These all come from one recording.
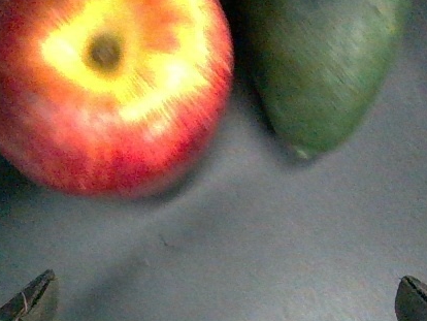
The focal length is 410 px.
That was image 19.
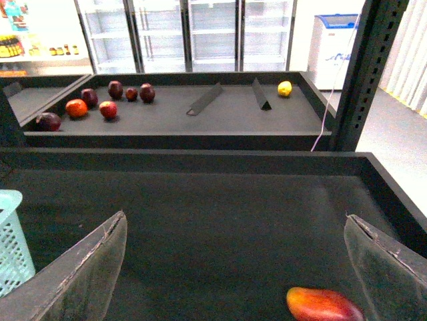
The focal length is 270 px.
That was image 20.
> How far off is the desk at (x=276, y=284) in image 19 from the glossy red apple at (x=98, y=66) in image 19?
Close to 10.9cm.
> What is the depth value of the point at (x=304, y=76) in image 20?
It's roughly 145.0cm from the lens.
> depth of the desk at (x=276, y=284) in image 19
Approximately 16.3cm.
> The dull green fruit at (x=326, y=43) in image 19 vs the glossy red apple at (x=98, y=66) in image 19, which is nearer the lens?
The glossy red apple is closest.
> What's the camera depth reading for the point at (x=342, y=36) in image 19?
I'd say 12.7cm.
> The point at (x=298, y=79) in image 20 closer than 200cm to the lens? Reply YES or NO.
YES
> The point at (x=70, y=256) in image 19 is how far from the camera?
15.5cm from the camera.
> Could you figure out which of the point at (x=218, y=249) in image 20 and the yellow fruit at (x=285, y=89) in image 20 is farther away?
The yellow fruit at (x=285, y=89) in image 20, it's more distant.
